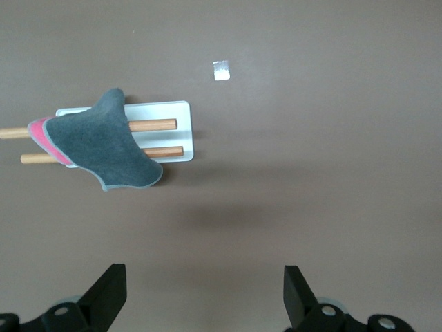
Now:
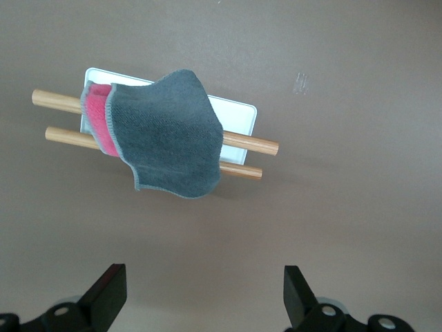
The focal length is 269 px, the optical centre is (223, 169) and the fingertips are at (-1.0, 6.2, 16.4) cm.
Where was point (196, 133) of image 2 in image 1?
[106, 127]
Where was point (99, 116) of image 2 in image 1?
[40, 134]
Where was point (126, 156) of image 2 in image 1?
[74, 161]
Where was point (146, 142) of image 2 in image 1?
[79, 145]
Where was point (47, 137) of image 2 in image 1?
[23, 162]
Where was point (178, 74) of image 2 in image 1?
[107, 93]
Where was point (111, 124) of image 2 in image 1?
[49, 138]
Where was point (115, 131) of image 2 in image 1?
[54, 142]
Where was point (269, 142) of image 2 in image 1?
[168, 120]
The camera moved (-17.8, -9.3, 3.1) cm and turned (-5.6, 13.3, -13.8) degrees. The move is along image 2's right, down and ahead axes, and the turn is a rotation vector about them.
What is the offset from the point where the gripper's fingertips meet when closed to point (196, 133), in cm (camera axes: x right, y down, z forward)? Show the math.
Same point in image 1: (106, 127)
Lens distortion: small
Corrected for the turn = (106, 127) rotated by (5.6, -13.3, 13.8) degrees = (38, 52)
Parallax in x = 38 − 196 = -158 px
Pixels from centre = 38 − 223 = -185 px
Depth = (focal length × move right − pixels from centre × move ahead) ÷ parallax = (269 × (-17.8) − (-185) × 3.1) ÷ (-158) = (-4788.2 − (-573.5)) ÷ (-158) = -4214.7 ÷ (-158) = 26.7 cm
Right of the camera = (x − centre x) × depth ÷ focal length = (196 − 223) × 26.7 ÷ 269 = -2.7 cm
Down from the camera = (y − centre y) × depth ÷ focal length = (133 − 169) × 26.7 ÷ 269 = -3.6 cm
From the fingertips = (right, down, depth) − fingertips = (-2.7, -3.6, 26.7) − (-1.0, 6.2, 16.4) = (-1.7, -9.8, 10.3) cm
Would closing now pinch that exact spot? no
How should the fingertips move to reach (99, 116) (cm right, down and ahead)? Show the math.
Same point in image 1: (40, 134)
Lens distortion: small
Corrected for the turn = (40, 134) rotated by (5.6, -13.3, 13.8) degrees = (-56, 33)
Parallax in x = -56 − 99 = -155 px
Pixels from centre = -56 − 223 = -279 px
Depth = (focal length × move right − pixels from centre × move ahead) ÷ parallax = (269 × (-17.8) − (-279) × 3.1) ÷ (-155) = (-4788.2 − (-864.9)) ÷ (-155) = -3923.3 ÷ (-155) = 25.3 cm
Right of the camera = (x − centre x) × depth ÷ focal length = (99 − 223) × 25.3 ÷ 269 = -11.7 cm
Down from the camera = (y − centre y) × depth ÷ focal length = (116 − 169) × 25.3 ÷ 269 = -5.0 cm
From the fingertips = (right, down, depth) − fingertips = (-11.7, -5.0, 25.3) − (-1.0, 6.2, 16.4) = (-10.7, -11.2, 8.9) cm
Would closing now pinch that exact spot? no
